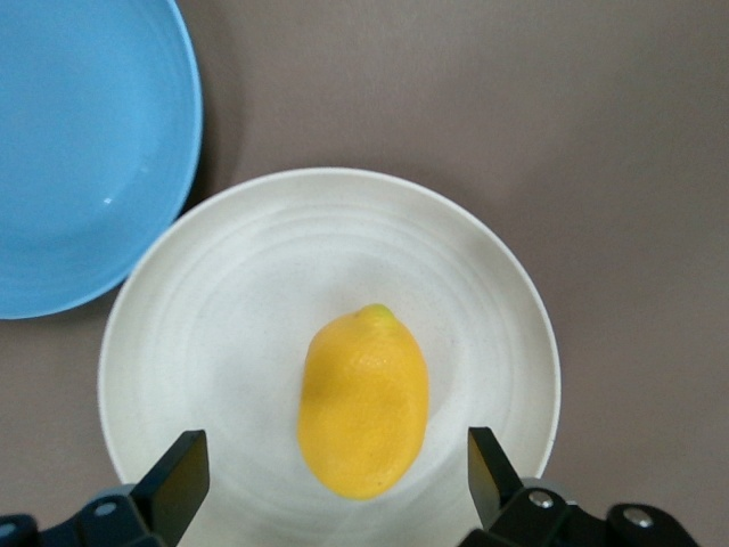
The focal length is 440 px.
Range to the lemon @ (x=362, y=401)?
192mm
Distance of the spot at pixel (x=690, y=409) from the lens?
256mm
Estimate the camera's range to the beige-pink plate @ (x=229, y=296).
233mm
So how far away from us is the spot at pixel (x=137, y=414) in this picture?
225mm
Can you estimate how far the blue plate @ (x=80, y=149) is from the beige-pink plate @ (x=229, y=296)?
107mm
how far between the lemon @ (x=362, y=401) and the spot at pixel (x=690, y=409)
204mm
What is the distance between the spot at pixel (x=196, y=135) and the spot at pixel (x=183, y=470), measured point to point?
145mm
